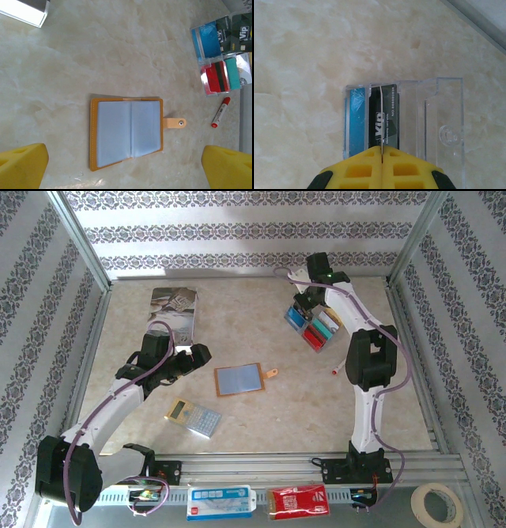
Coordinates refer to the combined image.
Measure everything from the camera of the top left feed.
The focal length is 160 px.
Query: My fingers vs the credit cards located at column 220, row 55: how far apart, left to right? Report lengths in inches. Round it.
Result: I'd say 10in to the right.
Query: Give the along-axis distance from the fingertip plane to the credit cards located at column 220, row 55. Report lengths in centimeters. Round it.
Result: Approx. 34cm.
